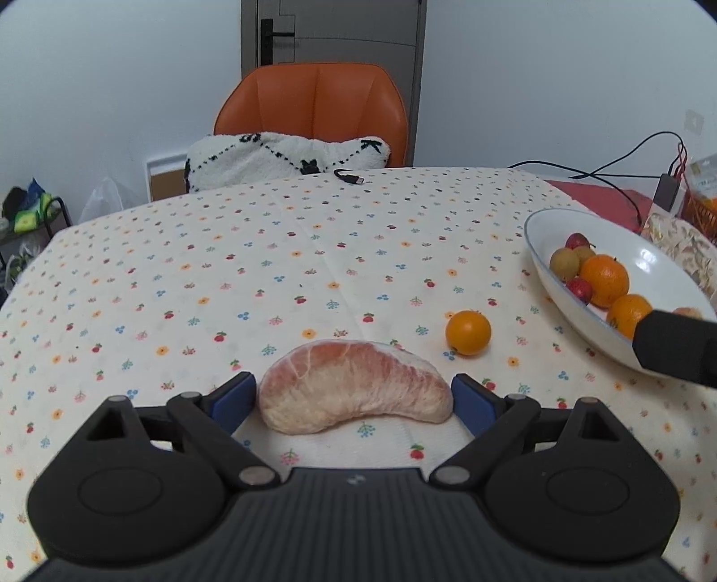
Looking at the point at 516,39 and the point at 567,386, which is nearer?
the point at 567,386

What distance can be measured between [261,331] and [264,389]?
0.173ft

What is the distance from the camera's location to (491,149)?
1161 millimetres

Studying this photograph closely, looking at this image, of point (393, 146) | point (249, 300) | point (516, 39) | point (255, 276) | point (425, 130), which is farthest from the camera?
point (425, 130)

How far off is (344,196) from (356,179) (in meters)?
0.05

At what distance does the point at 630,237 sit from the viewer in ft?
0.83

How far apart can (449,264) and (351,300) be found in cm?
8.8

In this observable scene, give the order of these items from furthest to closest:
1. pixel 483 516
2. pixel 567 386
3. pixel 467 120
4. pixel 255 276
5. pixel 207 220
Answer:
pixel 467 120 > pixel 207 220 > pixel 255 276 > pixel 567 386 > pixel 483 516

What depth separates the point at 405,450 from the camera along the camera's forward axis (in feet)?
0.45

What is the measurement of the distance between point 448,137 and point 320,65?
0.86m

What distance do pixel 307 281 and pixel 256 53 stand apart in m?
1.47

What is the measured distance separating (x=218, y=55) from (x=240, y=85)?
2.373 ft

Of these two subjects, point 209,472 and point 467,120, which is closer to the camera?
point 209,472

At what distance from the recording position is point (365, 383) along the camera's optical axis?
0.483ft

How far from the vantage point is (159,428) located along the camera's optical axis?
86mm

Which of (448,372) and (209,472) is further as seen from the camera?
(448,372)

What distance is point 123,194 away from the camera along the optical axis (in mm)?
1136

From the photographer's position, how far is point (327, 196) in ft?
1.15

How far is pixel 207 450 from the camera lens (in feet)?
0.22

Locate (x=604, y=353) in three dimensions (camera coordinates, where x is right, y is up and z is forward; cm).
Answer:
(16.2, -3.5, 17.1)

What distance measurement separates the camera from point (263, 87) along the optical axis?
27.95 inches

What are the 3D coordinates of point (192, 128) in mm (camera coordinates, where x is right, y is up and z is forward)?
(-755, 790, 1264)

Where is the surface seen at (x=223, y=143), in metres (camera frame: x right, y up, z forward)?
(-0.302, 0.356, 0.662)
